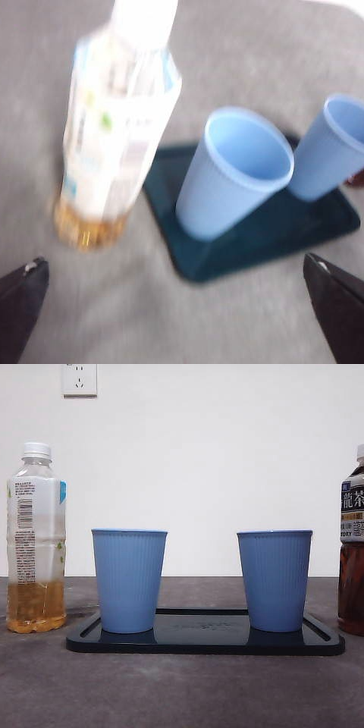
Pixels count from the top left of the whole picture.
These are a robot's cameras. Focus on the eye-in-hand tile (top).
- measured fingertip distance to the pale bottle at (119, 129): 10.4 centimetres
